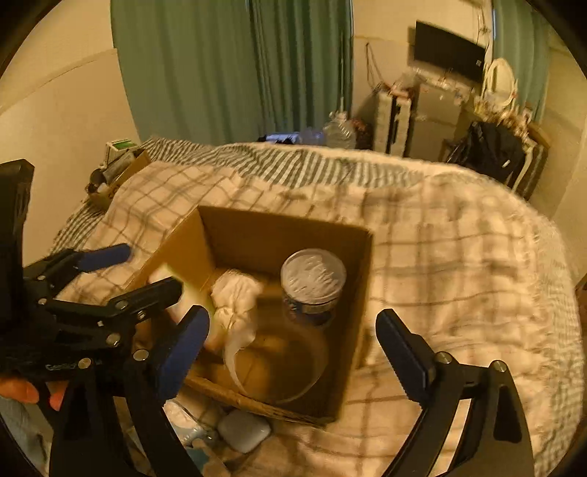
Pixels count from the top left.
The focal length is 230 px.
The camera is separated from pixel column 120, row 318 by 8.6cm.
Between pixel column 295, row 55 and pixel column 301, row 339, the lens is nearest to pixel column 301, row 339.
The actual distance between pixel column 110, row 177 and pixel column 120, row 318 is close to 61.9cm.
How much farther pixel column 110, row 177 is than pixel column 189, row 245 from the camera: 19.6cm.
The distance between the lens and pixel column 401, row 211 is 32.1cm.
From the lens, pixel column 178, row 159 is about 59.2cm away.
